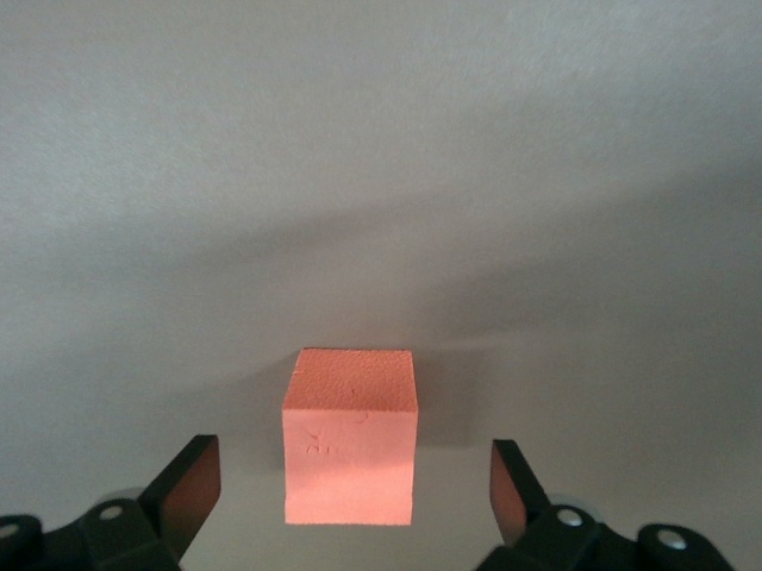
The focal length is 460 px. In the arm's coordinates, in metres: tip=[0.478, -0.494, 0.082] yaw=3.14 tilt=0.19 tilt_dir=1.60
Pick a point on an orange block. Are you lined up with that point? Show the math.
Orange block: at (351, 433)
Spot straight below the gripper: (359, 423)
Error right in the image ≈ -0.003 m
Error up in the image ≈ -0.005 m
Image right, in the arm's axes = (cos(yaw), sin(yaw)) = (cos(3.14), sin(3.14)) = (-1.000, 0.002)
Image up, in the arm's axes = (-sin(yaw), cos(yaw)) = (-0.002, -1.000)
Move = error right × image right + error up × image up = -0.003 × (-1.000, 0.002) + (-0.005) × (-0.002, -1.000) = (0.003, 0.005) m
Target = tip + move = (0.478, -0.494) + (0.003, 0.005) = (0.481, -0.489) m
Distance to move = √(0.003² + 0.005²) = 0.006 m
Lined up (within 0.02 m)? 0.006 < 0.02, so yes
